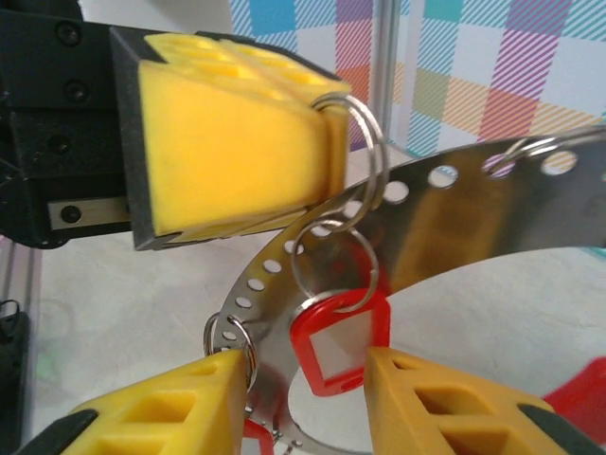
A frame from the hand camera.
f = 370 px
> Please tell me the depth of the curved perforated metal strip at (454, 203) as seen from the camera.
7 cm, roughly.
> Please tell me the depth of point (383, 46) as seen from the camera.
78 cm, roughly.
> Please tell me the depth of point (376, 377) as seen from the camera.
8 cm, roughly.
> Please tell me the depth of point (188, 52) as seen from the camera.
8 cm, roughly.
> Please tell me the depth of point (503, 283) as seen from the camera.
49 cm, roughly.
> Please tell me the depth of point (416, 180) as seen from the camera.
7 cm, roughly.
